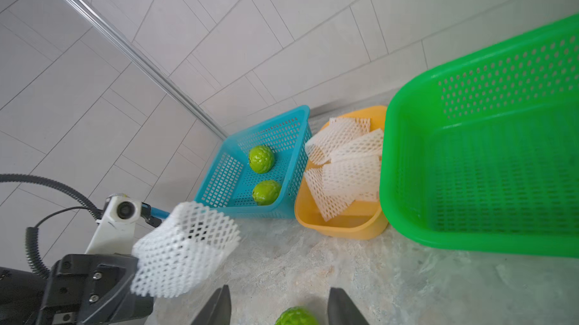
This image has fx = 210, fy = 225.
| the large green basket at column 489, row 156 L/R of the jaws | right |
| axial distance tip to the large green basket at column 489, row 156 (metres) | 0.228 |
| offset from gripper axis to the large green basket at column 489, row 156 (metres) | right 0.301, down 0.027 |
